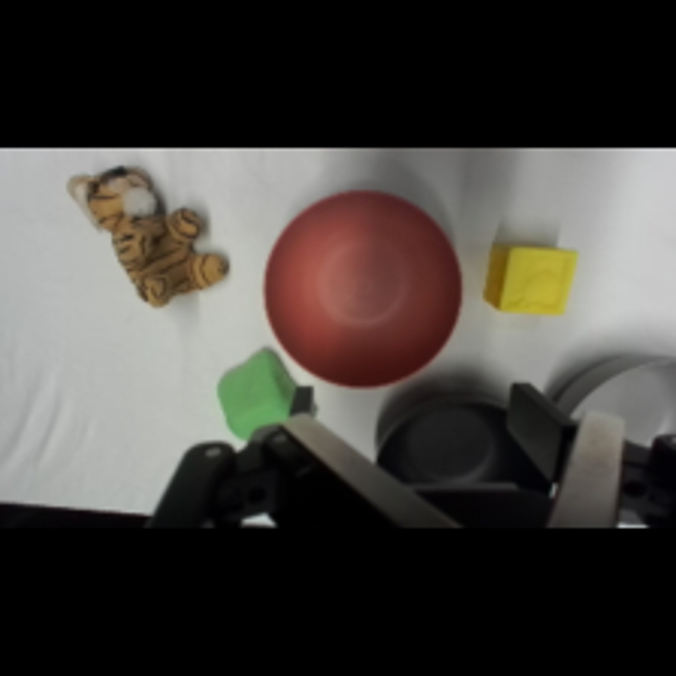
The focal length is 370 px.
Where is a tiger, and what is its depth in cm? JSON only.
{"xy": [149, 233], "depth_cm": 31.2}
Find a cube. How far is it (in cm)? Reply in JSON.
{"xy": [532, 279], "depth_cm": 31.8}
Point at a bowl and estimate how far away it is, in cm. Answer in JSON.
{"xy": [363, 288], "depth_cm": 37.3}
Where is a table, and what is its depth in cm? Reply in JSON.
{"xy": [92, 393], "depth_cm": 44.4}
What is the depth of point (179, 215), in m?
0.338
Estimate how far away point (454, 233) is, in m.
0.356
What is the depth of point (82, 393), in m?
0.445
